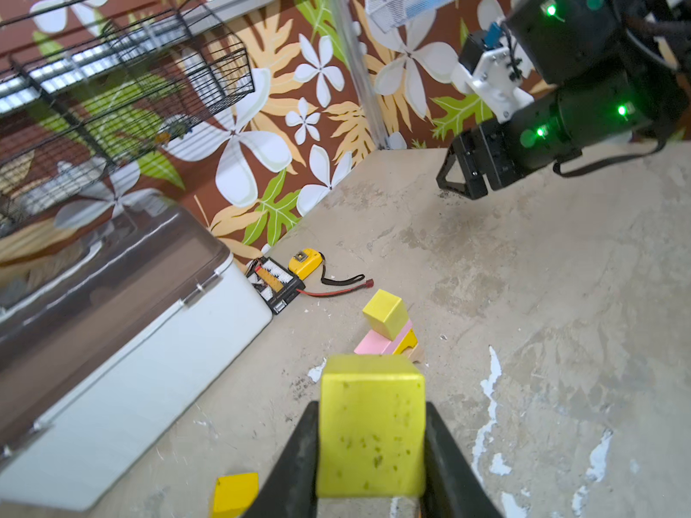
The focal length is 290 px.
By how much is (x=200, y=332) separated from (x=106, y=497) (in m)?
0.216

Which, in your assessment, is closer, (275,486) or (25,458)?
(275,486)

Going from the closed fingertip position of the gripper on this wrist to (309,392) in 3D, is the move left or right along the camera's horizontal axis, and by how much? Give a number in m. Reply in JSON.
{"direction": "left", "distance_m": 0.051}

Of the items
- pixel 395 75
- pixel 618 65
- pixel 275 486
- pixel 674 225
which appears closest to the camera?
pixel 275 486

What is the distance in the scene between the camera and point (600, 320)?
28.2 centimetres

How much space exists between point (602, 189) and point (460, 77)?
28.1 centimetres

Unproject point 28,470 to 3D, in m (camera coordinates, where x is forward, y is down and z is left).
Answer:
(0.334, 0.205, 0.327)

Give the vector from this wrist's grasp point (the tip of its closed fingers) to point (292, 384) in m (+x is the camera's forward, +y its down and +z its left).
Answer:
(0.299, 0.105, 0.076)

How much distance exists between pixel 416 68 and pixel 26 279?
30.46 inches

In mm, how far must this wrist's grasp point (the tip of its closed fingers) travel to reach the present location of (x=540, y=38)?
250

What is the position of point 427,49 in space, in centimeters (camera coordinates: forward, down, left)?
(62.8, -43.7, -18.6)

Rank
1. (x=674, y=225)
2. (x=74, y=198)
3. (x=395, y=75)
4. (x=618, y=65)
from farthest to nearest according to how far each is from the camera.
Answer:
1. (x=395, y=75)
2. (x=74, y=198)
3. (x=674, y=225)
4. (x=618, y=65)

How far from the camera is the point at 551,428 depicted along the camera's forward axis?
9.54 inches

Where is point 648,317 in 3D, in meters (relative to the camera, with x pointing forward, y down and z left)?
(0.265, 0.055, -0.303)

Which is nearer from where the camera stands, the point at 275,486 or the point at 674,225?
the point at 275,486

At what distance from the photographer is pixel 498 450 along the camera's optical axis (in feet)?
0.817

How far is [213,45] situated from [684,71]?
654 millimetres

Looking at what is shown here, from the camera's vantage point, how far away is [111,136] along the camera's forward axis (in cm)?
48.9

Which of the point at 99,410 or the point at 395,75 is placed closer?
the point at 99,410

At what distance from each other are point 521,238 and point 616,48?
0.252m

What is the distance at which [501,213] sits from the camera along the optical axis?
44.8cm

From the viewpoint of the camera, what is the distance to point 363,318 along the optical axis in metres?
0.419

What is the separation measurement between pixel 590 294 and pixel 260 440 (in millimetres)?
413

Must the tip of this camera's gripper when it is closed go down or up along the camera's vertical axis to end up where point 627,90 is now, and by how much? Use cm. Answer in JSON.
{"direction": "up", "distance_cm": 15.9}

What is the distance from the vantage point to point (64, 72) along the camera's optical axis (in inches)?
16.73

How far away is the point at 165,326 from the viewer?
38.2 centimetres

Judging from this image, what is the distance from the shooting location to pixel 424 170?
2.093ft
